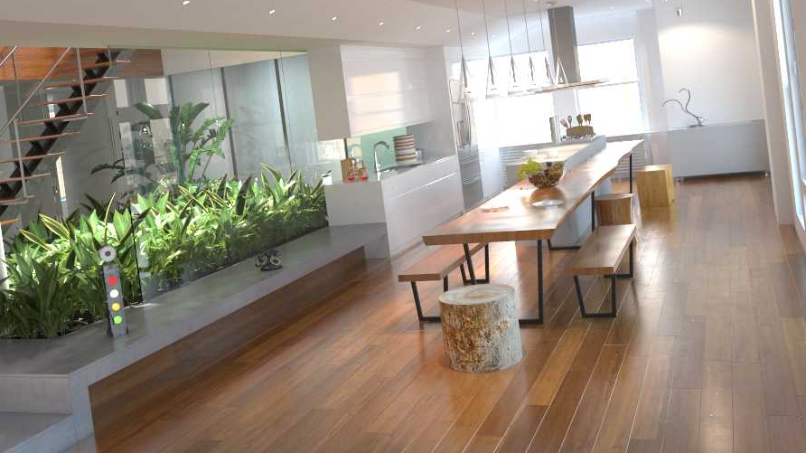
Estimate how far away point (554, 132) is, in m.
9.778
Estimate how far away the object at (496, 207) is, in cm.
615.7
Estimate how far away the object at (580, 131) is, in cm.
1064.1
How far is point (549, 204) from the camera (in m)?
5.954
